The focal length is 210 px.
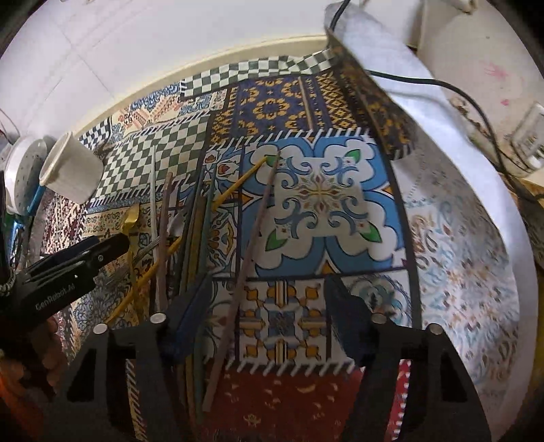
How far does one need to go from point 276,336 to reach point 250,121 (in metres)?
0.21

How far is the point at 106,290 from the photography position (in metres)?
0.18

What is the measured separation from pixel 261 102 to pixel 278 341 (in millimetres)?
251

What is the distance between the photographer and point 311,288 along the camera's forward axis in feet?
0.47

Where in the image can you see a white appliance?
(476, 61)

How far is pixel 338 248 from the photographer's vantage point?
0.15m

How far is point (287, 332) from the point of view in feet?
0.45

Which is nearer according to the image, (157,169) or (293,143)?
(293,143)

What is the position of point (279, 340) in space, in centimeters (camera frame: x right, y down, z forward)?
(1.0, 8.3, 13.5)

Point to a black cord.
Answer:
[425,82]

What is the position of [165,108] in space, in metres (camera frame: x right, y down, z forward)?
(-0.159, -0.184, 0.268)

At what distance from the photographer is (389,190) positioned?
157 mm

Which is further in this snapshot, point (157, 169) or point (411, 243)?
point (157, 169)

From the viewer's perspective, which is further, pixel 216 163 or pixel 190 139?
pixel 190 139

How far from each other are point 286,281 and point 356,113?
0.624 feet

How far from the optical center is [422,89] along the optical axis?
14.3 cm

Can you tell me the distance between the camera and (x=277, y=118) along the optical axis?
20.8 cm

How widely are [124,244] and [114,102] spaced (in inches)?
12.70

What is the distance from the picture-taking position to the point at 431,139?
3.59 inches
